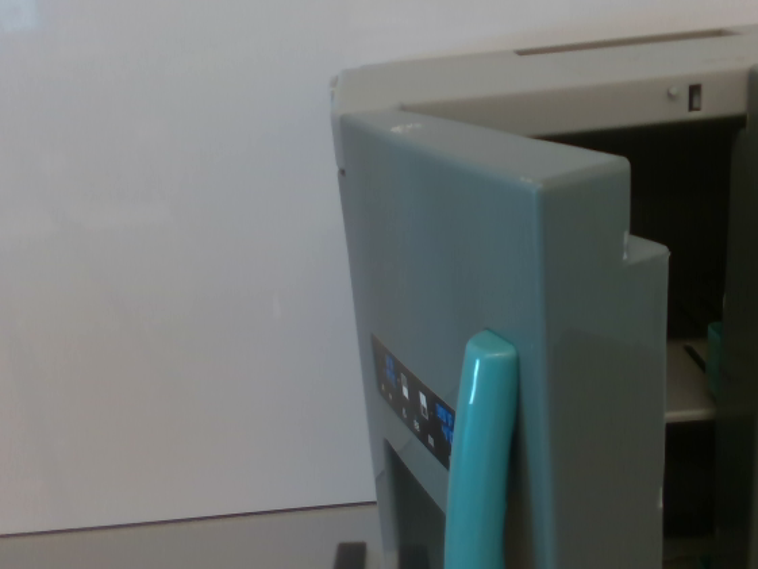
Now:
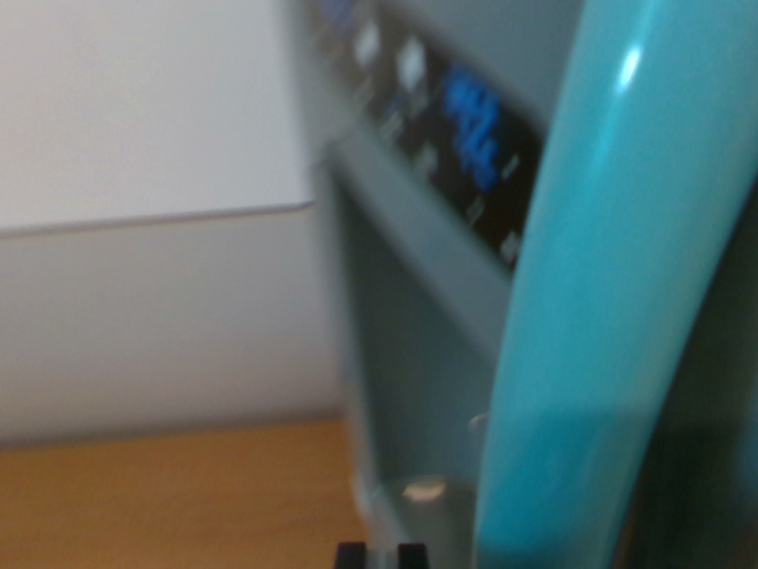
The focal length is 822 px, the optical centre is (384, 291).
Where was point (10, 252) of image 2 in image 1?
[130, 550]
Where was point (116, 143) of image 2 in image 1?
[221, 465]
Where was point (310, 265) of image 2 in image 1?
hidden
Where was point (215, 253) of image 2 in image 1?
[284, 551]
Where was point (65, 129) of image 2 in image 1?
[187, 455]
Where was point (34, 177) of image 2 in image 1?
[158, 491]
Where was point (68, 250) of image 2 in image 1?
[173, 549]
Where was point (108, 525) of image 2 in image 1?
out of view
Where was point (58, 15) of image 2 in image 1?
[196, 378]
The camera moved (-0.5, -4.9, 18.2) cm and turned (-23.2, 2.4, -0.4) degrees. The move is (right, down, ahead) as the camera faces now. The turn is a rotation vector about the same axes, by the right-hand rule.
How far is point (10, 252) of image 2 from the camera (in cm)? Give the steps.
Match in image 1: (130, 550)
Lens distortion: small
With the camera's turn undone = (130, 550) rotated by (23.2, -2.4, 0.4) degrees = (102, 208)
Shift in x = 102 - 10 = 92 px
Pixels from centre = 102 - 384 = -282 px
Depth = (focal length × move right - pixels from centre × move ahead) / shift = (822 × (-0.5) - (-282) × 18.2) / 92 = (-411 - (-5132.4)) / 92 = 4721.4 / 92 = 51.3 cm
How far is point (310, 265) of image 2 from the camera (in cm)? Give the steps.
Match in image 1: hidden, so can't triangulate
Depth ≈ 54.2 cm
